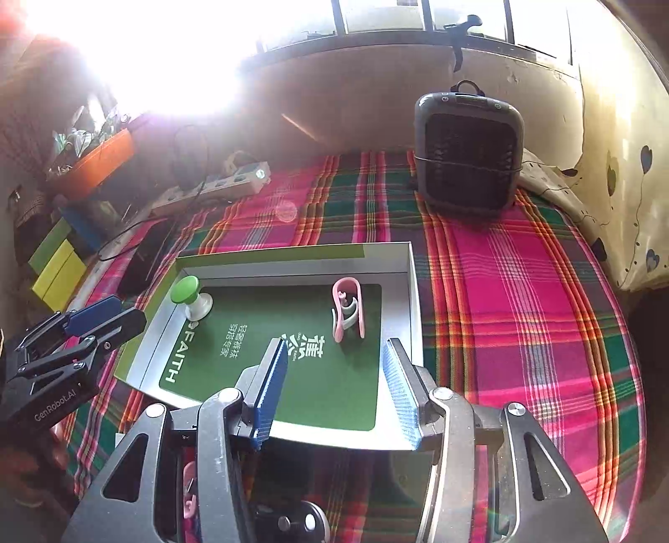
Operator: Could you estimate how far the surface at (172, 239) is from the camera, in inches?
Robot: 13.6 inches
Operator: Camera distance of the surface at (328, 414), in inches?
Robot: 6.0 inches
Operator: Q: distance between the surface at (285, 72) and the surface at (328, 414), in inches?
Robot: 18.6 inches
Operator: what is distance of the surface at (532, 216) to the camera
I need it in inches.
Robot: 9.5 inches
